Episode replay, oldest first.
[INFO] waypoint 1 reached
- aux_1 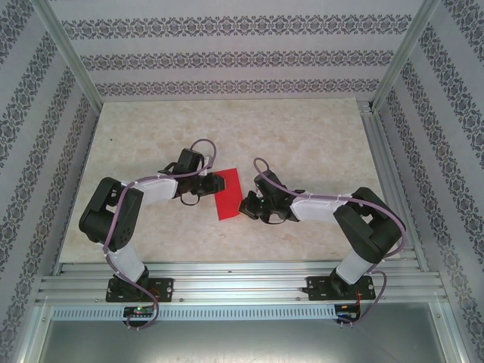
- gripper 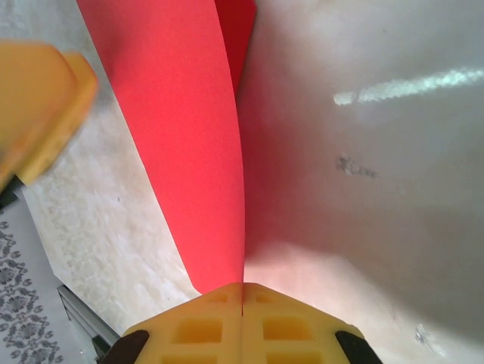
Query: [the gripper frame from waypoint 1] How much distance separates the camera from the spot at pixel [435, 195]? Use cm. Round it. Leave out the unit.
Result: 7
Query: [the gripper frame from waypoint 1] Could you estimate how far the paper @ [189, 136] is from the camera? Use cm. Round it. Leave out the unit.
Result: 12
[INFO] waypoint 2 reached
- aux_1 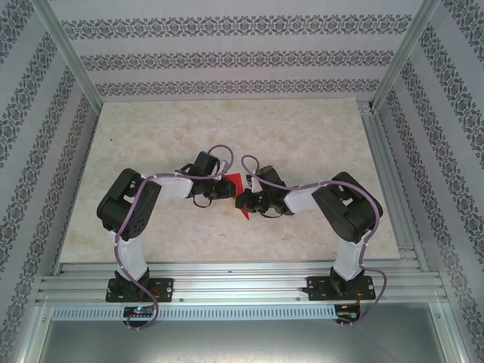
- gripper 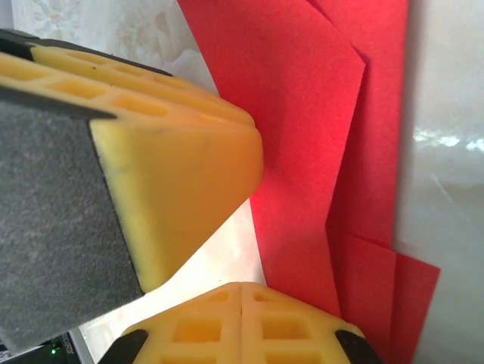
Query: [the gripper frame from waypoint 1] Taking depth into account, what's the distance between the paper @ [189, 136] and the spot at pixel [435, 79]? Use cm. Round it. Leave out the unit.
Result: 9
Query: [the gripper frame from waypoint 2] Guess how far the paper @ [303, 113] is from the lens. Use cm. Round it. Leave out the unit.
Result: 7
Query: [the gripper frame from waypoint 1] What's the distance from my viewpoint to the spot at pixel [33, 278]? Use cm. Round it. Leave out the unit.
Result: 55
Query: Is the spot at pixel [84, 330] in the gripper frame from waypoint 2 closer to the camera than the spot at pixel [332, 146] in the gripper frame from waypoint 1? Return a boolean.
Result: false
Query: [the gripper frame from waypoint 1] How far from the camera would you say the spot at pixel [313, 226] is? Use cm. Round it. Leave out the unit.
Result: 10
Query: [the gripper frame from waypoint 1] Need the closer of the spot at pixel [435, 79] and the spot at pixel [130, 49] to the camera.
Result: spot at pixel [435, 79]
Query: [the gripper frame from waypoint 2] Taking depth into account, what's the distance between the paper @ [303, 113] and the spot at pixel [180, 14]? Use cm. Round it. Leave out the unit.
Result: 7
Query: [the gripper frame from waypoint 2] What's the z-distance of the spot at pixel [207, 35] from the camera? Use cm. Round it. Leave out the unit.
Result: 9
